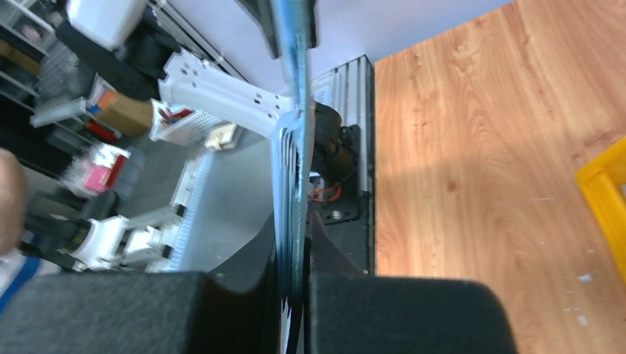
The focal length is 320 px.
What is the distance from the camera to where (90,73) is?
50.8 centimetres

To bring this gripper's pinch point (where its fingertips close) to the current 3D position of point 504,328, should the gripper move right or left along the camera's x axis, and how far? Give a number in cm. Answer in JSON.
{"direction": "right", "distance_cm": 2.5}

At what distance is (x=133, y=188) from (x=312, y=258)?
373.4 centimetres

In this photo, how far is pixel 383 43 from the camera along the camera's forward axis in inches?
27.22

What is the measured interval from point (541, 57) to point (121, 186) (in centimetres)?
365.5

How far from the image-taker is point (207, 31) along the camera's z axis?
70.4 centimetres

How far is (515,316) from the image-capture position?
329mm

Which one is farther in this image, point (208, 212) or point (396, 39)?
point (208, 212)

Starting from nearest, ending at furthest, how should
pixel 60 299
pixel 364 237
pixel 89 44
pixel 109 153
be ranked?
pixel 60 299 < pixel 89 44 < pixel 364 237 < pixel 109 153

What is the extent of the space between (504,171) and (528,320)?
0.593 feet

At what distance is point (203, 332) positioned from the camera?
0.035 m

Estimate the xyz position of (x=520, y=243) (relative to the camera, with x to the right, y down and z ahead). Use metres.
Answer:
(0.240, 0.079, 0.360)

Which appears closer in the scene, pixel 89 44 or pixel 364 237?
pixel 89 44

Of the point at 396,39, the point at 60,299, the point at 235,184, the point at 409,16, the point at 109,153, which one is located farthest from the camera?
the point at 109,153

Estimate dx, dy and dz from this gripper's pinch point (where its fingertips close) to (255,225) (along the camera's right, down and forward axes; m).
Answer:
(-0.104, 0.081, 0.485)

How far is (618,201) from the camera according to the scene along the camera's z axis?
0.293 metres

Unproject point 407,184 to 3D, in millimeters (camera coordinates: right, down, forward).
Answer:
(148, 15, 486)

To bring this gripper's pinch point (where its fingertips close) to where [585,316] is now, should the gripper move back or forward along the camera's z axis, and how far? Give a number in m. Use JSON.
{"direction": "forward", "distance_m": 0.151}

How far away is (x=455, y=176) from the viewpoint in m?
0.447

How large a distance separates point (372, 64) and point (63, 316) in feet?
2.544

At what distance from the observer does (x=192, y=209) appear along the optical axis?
0.803 meters

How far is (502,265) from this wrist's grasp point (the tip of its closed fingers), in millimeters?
319

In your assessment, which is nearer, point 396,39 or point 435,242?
point 435,242

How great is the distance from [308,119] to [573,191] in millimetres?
398

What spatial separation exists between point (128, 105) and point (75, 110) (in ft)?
11.911

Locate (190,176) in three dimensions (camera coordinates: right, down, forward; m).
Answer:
(-0.341, 0.004, 0.902)

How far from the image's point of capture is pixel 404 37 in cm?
66.9
